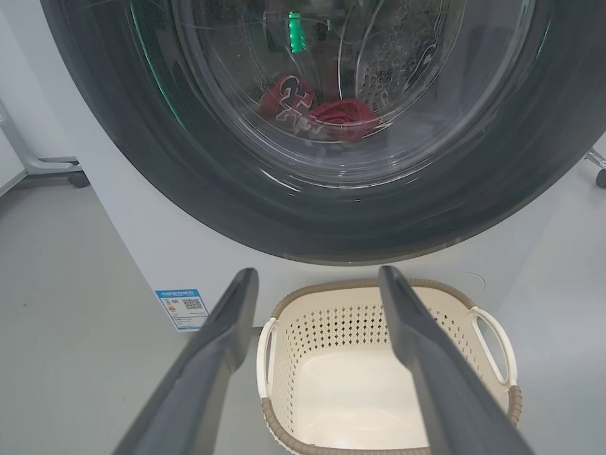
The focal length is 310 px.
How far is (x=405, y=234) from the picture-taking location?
12.73 inches

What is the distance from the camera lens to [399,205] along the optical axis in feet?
1.029

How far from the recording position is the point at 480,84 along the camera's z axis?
0.282m

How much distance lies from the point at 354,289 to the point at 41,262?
0.718m

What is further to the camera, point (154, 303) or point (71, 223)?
point (71, 223)

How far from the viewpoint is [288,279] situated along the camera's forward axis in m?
0.432

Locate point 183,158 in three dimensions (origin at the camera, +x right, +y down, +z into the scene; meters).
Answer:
(-0.110, -0.062, 0.285)

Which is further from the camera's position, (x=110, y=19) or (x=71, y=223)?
(x=71, y=223)

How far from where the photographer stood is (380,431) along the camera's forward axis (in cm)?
39.8

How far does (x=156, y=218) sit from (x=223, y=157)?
0.406ft

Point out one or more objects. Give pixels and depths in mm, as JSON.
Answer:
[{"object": "drum", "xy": [395, 63], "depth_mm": 337}, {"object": "washing machine", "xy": [142, 246], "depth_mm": 386}, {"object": "clothes", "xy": [326, 117], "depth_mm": 383}]

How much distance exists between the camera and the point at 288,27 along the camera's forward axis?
0.318 m

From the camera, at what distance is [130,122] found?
25.6cm

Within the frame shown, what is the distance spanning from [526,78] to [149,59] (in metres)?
0.314

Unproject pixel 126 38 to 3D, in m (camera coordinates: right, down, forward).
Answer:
(-0.138, -0.147, 0.237)

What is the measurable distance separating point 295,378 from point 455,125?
38.7 cm

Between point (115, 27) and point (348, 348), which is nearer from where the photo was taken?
point (115, 27)

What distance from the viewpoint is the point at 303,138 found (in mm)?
379
